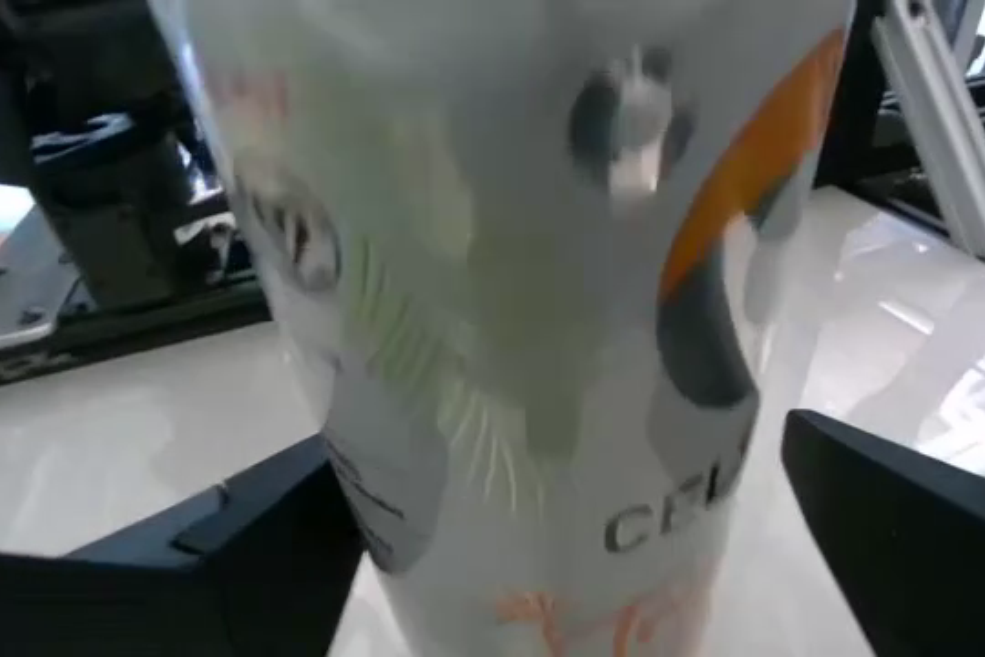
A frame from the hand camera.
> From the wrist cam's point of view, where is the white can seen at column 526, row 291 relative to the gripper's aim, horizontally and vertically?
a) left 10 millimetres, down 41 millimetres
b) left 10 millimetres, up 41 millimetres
b
